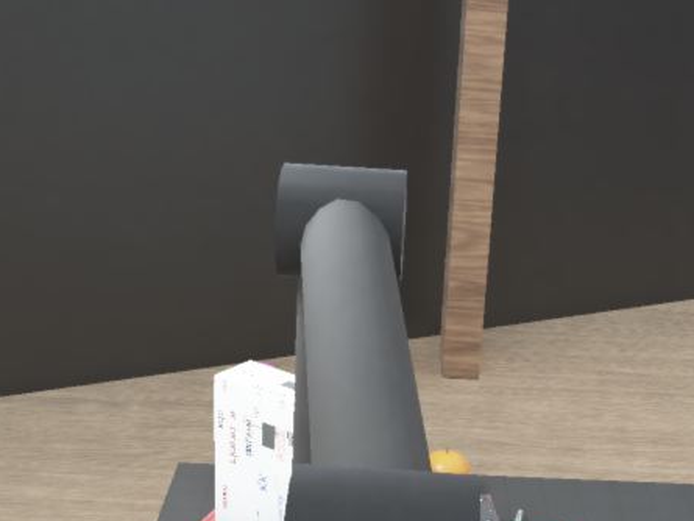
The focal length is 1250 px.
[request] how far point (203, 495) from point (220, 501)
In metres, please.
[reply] The 3D distance between point (203, 495) and point (220, 501) comes to 0.12 m.
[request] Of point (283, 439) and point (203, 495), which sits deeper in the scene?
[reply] When point (283, 439) and point (203, 495) are compared by camera distance, the farther is point (203, 495).
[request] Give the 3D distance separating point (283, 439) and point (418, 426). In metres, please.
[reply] The 3D distance between point (283, 439) and point (418, 426) comes to 0.61 m.
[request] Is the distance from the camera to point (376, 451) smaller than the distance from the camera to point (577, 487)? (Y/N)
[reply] Y.
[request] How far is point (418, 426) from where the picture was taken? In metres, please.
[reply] In camera coordinates, point (418, 426) has a depth of 0.74 m.
